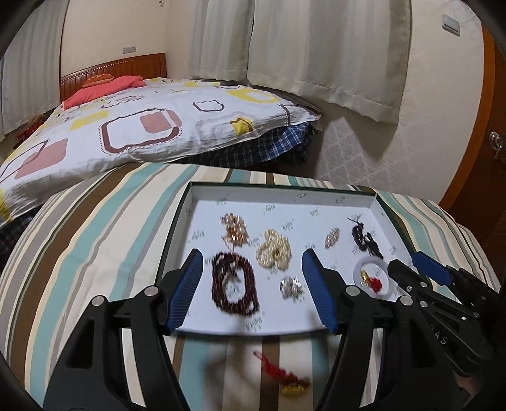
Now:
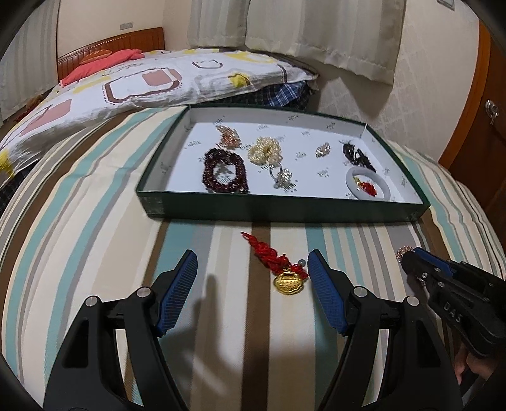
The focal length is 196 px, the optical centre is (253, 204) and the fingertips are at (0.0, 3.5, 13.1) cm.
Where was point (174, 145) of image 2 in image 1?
[178, 238]
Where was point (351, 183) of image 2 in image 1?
[358, 280]
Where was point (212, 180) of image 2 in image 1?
[221, 297]
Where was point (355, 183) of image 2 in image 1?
[362, 279]
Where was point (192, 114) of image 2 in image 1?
[194, 193]
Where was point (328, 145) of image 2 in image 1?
[337, 230]
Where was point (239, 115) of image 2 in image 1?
[245, 194]
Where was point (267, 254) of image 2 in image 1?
[277, 373]
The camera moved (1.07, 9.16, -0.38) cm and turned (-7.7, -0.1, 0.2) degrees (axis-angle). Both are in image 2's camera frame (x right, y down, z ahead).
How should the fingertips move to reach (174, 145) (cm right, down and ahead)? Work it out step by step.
Match in image 1: (178, 238)
Lens distortion: too large to triangulate
Estimated depth ≈ 22.9 cm
Right of the camera ≈ -10.2 cm
Down from the camera ≈ -7.6 cm
Offset = (right, down, depth) − fingertips = (-10.2, -7.6, 22.9) − (0.0, 3.5, 13.1) = (-10.2, -11.1, 9.8) cm
If I closed now, would that point be between the fingertips? no
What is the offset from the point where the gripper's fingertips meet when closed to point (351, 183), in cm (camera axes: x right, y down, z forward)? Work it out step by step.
Match in image 1: (358, 280)
Lens distortion: too large to triangulate
Estimated depth ≈ 21.6 cm
Right of the camera ≈ 11.9 cm
Down from the camera ≈ -2.5 cm
Offset = (right, down, depth) − fingertips = (11.9, -2.5, 21.6) − (0.0, 3.5, 13.1) = (11.9, -6.0, 8.5) cm
If I closed now, would that point be between the fingertips? no
